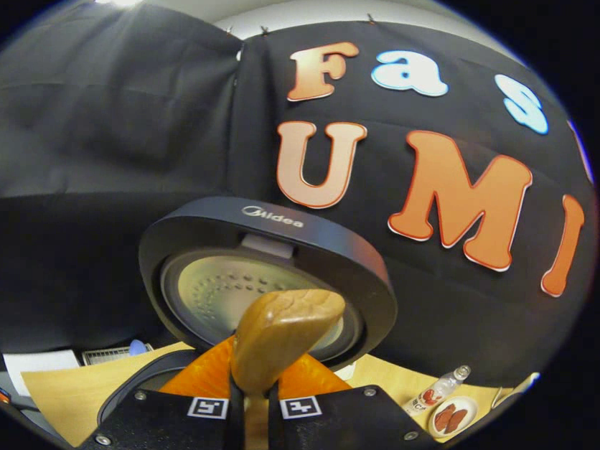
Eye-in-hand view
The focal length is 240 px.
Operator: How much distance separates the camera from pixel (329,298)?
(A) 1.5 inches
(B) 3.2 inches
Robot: B
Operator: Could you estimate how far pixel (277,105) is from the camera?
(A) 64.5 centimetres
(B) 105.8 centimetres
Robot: A
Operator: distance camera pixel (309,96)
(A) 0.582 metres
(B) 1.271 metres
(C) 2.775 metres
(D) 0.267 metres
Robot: A
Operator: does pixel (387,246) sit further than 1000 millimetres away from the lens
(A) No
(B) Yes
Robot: A
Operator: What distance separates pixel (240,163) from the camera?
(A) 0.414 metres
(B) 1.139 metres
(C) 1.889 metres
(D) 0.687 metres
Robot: D
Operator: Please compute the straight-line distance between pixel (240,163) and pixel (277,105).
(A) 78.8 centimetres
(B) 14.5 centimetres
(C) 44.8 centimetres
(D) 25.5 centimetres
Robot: D
